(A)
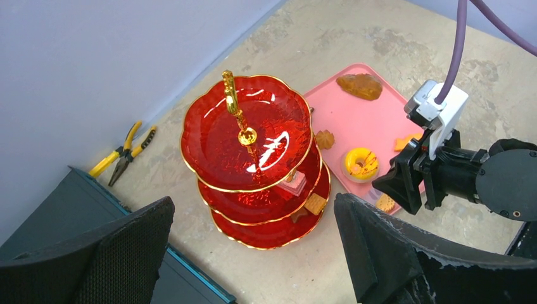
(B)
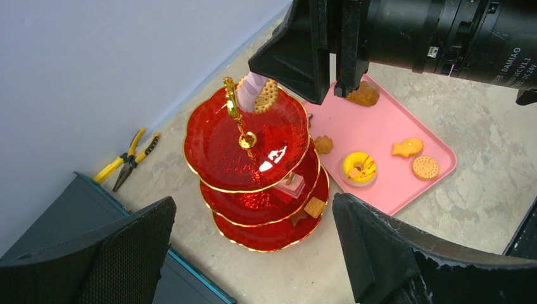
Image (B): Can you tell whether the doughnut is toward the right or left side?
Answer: right
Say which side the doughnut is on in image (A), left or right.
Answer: right
